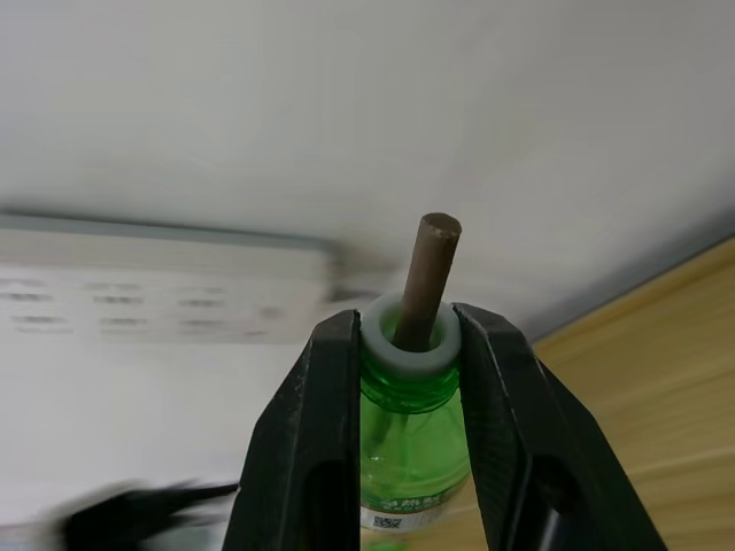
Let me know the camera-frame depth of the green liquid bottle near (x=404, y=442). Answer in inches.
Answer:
Somewhere near 4 inches.
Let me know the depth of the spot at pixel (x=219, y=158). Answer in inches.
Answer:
Somewhere near 7 inches.
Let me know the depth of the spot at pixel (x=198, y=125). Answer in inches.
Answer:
Somewhere near 6 inches.
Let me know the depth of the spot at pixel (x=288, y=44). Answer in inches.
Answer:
Somewhere near 6 inches.
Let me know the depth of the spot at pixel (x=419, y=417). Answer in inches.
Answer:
Somewhere near 4 inches.
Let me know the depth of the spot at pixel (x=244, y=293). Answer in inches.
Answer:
Somewhere near 9 inches.
